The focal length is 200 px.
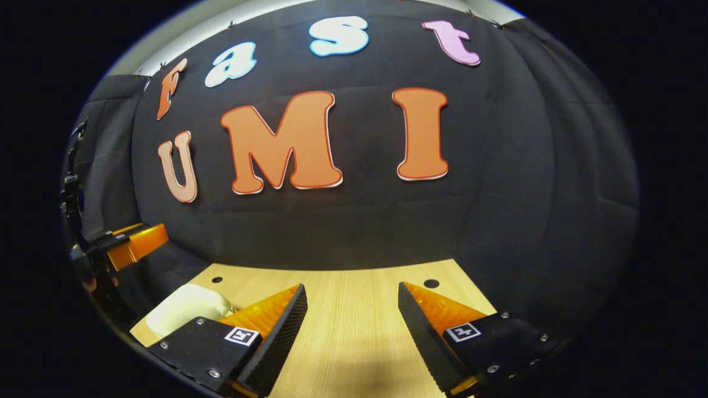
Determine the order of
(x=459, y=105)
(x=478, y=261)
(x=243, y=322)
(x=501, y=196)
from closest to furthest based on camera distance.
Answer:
(x=243, y=322)
(x=459, y=105)
(x=501, y=196)
(x=478, y=261)

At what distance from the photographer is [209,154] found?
0.49 meters

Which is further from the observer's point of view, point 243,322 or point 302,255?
point 302,255

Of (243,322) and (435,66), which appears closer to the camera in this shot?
(243,322)

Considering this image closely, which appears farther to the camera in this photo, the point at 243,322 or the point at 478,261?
the point at 478,261

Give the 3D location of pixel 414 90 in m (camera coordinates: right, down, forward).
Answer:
(0.171, -0.341, 0.450)

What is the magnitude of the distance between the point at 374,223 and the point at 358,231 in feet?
0.19

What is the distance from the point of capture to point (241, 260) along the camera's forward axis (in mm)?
669

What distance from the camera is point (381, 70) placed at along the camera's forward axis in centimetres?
42.8

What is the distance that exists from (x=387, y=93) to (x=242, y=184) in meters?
0.52

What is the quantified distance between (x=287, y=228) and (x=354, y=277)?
0.30 meters

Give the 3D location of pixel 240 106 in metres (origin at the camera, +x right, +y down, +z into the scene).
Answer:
(-0.329, -0.313, 0.447)

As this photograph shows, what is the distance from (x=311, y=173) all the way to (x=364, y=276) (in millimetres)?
432

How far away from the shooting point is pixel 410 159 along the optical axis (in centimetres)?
52.0

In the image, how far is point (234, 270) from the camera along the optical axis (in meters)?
0.68

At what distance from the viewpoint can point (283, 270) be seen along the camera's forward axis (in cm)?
69.1

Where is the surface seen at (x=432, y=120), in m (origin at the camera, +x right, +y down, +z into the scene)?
(0.221, -0.250, 0.481)

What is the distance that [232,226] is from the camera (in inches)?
23.62

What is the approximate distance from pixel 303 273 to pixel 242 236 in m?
0.28

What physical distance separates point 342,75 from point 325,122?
16.4 centimetres

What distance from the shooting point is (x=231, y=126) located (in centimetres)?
46.4

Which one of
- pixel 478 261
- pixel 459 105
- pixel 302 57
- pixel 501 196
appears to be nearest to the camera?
pixel 302 57

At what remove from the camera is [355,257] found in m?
0.65
